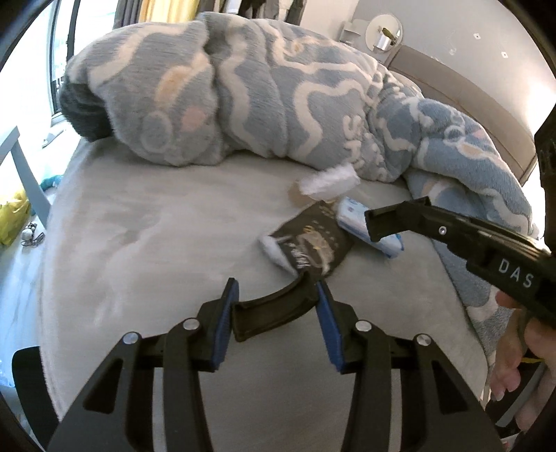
Estimate the distance from the camera to the spot at pixel [381, 180]. [inches] Number only.
Answer: 13
Give the depth of the spot at pixel [144, 299] relative to the camera. [inches] Number only.
Answer: 4
How far is the spot at pixel [144, 299] away from the spot at pixel [286, 382], in inches? Number only.
Answer: 4
Could you estimate how far the spot at pixel [152, 120] is from the camera, in inches? Number only.
Answer: 5
Where along the depth axis is the spot at pixel [198, 56], counting from the camera, in inches? Number only.
Answer: 5
